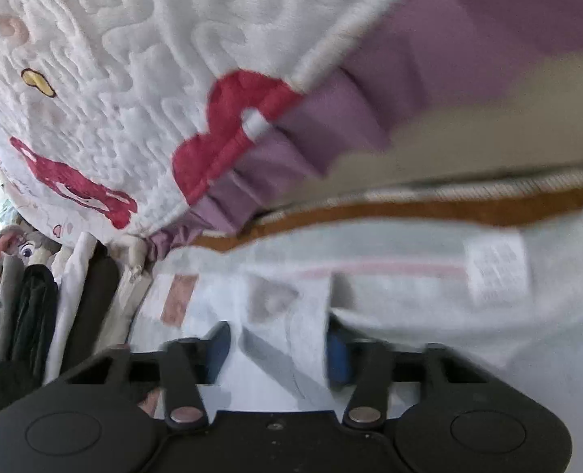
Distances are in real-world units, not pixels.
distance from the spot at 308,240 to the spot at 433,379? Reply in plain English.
About 16.2 cm, straight-line.
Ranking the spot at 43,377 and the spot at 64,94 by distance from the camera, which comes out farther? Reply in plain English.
The spot at 43,377 is deeper.
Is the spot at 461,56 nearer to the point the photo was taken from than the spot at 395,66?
Yes
